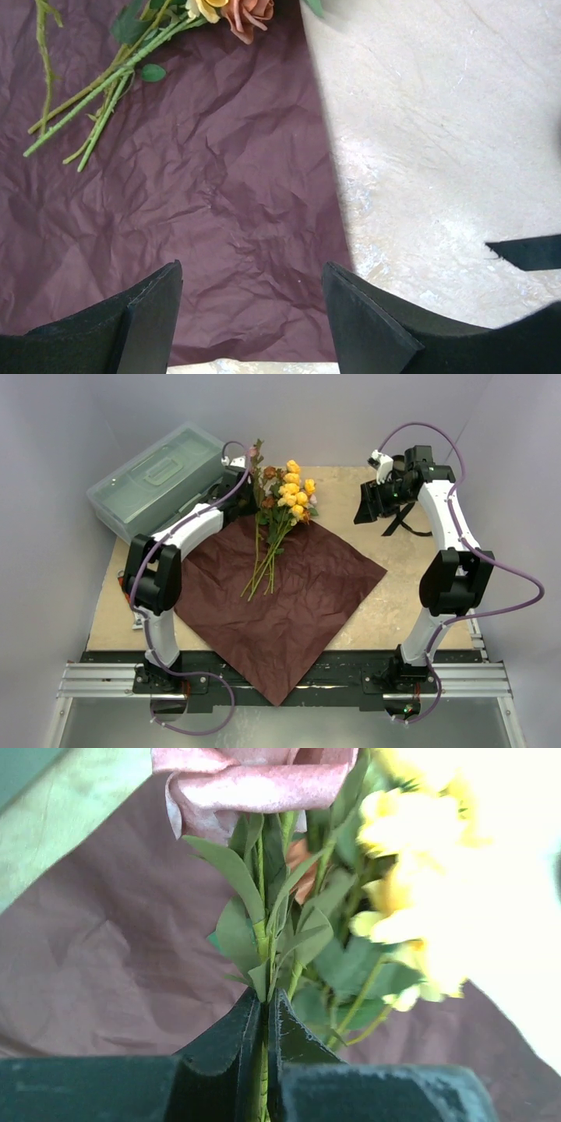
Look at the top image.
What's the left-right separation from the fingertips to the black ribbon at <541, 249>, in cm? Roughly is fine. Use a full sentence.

I need to move sideways to line up with the black ribbon at <541, 249>, and the move is 22 centimeters to the right.

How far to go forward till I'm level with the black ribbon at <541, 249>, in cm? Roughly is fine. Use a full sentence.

The forward distance from the fingertips along the approach axis to the black ribbon at <541, 249> is 7 centimeters.

